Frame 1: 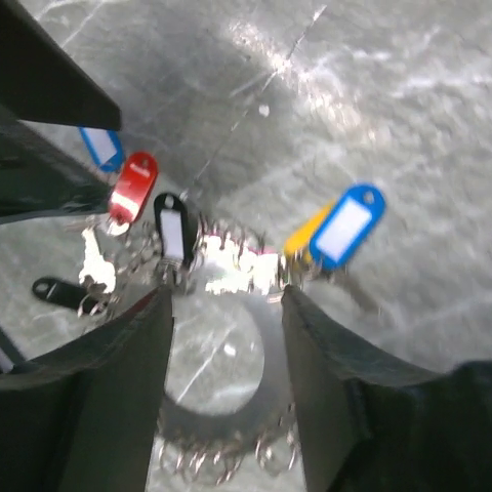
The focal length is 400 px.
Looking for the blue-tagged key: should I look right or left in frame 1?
right
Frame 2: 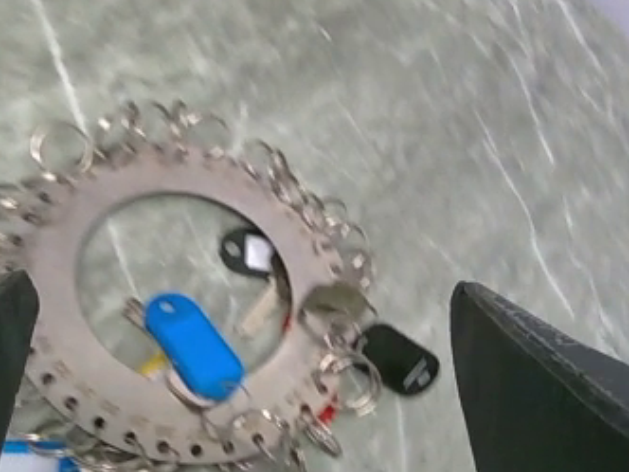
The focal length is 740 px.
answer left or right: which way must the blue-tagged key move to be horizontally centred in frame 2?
right
